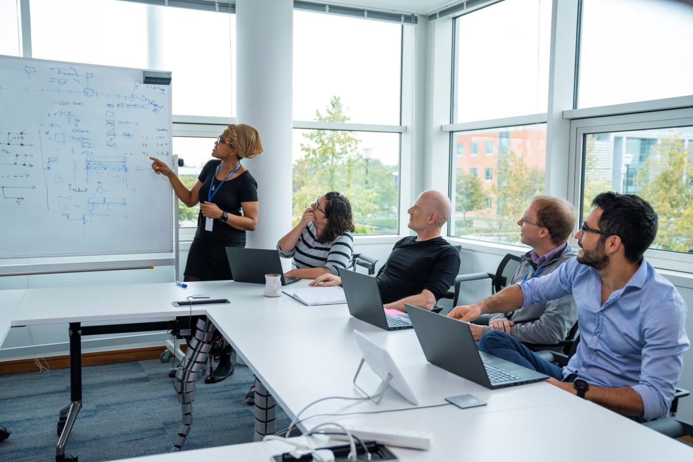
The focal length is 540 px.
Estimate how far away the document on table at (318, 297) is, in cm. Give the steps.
Edges: (284, 293), (342, 288)
Actual size ~ 28.6 cm
Size in pixels = sqrt((342 - 284)**2 + (293 - 288)**2) = 58 px
Distance = focal length * actual size / size in pixels = 540 * 28.6 / 58 = 266.3 cm
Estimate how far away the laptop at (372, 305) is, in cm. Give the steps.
Edges: (339, 268), (393, 330)
Actual size ~ 32.6 cm
Size in pixels = sqrt((393 - 339)**2 + (330 - 268)**2) = 82 px
Distance = focal length * actual size / size in pixels = 540 * 32.6 / 82 = 214.7 cm
